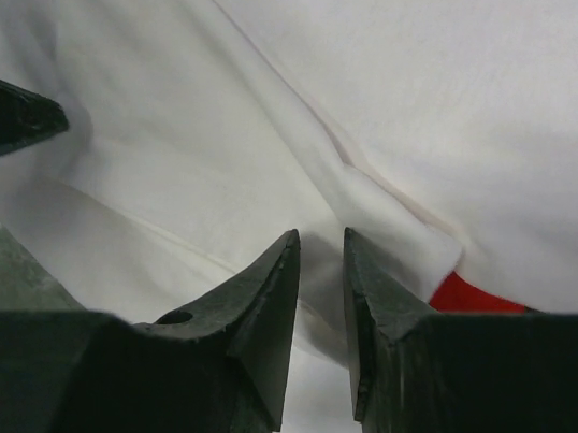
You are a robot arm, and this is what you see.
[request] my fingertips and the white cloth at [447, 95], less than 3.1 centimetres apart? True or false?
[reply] false
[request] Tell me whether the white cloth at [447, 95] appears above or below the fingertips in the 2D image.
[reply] above
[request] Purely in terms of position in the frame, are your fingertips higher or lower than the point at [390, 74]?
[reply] lower
